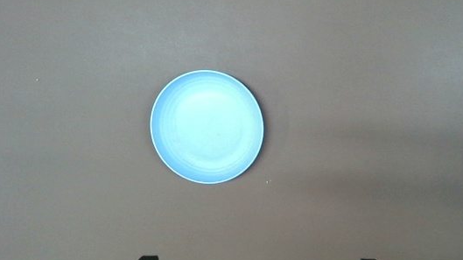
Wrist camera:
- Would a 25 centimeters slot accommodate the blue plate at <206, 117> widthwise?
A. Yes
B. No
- A. Yes
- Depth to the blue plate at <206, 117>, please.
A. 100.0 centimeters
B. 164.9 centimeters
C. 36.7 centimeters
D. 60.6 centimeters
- D. 60.6 centimeters
